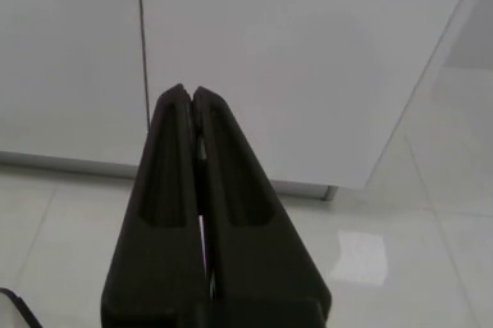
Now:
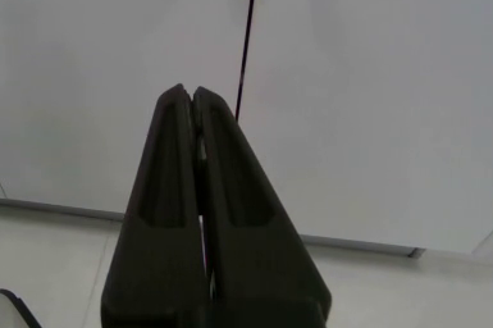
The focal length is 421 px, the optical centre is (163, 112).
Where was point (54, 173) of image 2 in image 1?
[0, 119]
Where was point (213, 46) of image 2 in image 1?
out of view
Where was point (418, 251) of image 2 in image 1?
[331, 192]
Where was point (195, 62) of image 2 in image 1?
[101, 8]
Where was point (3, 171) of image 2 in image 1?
out of view
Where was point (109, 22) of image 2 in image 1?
out of view
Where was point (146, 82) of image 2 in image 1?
[65, 28]
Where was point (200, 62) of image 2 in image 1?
[105, 8]
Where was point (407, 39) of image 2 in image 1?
out of view
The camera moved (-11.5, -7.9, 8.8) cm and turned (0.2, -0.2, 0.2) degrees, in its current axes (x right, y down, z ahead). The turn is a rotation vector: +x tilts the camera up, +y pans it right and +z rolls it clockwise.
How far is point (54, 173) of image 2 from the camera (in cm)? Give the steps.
Match in image 1: (0, 119)
Lens distortion: small
Corrected for the turn = (0, 119) rotated by (-0.2, 0.2, -0.2) degrees = (2, 121)
Disparity in x = 2 - 54 = -52 px
Pixels from centre = 2 - 163 = -161 px
Depth = (focal length * move right - pixels from centre * move ahead) / disparity = (421 * (-11.5) - (-161) * 8.8) / (-52) = (-4841.5 - (-1416.8)) / (-52) = -3424.7 / (-52) = 65.9 cm
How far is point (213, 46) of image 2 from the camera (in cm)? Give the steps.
Match in image 1: out of view, so can't triangulate
Estimated depth: about 44.1 cm
